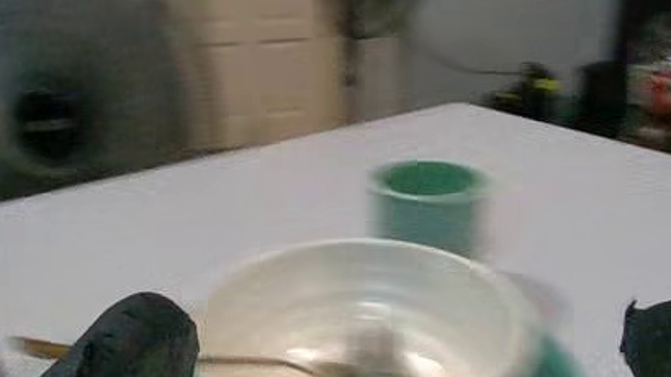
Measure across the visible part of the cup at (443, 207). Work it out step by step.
Physical span ~ 6.7 cm
Endpoints: (376, 199), (480, 212)
Span in the image = sqrt((480 - 376)**2 + (212 - 199)**2) = 105 px
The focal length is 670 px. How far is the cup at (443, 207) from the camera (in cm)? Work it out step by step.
Depth = focal length * physical span / span in the image = 670 * 6.7 / 105 = 42.8 cm
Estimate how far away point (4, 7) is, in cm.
87.2
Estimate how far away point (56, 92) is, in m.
0.90
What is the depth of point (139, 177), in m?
0.73
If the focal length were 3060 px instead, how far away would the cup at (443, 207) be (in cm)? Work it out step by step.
Depth = focal length * physical span / span in the image = 3060 * 6.7 / 105 = 195.3 cm
